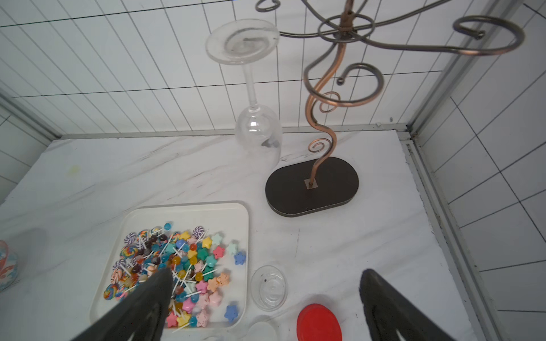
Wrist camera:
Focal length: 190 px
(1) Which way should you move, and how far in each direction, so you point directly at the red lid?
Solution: 86 millimetres right; 257 millimetres down
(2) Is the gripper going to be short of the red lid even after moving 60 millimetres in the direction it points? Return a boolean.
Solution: true
